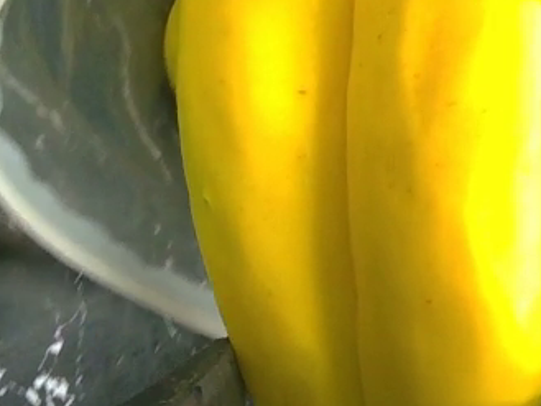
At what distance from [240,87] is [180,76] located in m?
0.014

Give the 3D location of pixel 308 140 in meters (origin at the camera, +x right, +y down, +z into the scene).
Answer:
(0.006, -0.010, 0.114)

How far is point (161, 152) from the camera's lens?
0.245 metres

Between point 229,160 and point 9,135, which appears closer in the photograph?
point 229,160

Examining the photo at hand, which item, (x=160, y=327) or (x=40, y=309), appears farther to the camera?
(x=160, y=327)

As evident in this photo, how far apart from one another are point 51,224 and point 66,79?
0.042 metres

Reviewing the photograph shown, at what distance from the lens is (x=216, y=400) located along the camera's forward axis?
12.5 cm

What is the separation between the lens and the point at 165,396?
11.2cm

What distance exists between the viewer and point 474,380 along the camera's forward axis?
0.106 meters

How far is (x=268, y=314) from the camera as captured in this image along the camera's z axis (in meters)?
0.121

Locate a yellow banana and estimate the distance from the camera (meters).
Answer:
(388, 203), 0.105 meters

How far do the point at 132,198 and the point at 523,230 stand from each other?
0.161 metres

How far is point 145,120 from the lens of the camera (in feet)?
0.789

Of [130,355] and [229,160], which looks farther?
[130,355]

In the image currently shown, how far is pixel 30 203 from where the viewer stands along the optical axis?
0.218 m

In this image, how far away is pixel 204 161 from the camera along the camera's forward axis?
0.394ft

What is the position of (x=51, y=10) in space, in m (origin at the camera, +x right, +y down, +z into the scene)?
(-0.059, -0.053, 0.218)
